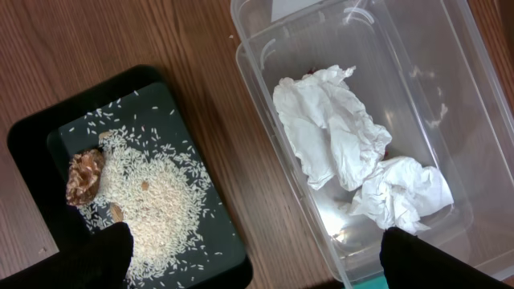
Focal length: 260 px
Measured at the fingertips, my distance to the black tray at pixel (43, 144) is 34 cm.
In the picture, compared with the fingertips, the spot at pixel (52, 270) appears lower.
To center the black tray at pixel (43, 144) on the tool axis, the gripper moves 26 cm left and 6 cm down.
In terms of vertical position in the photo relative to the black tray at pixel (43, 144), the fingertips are further down.
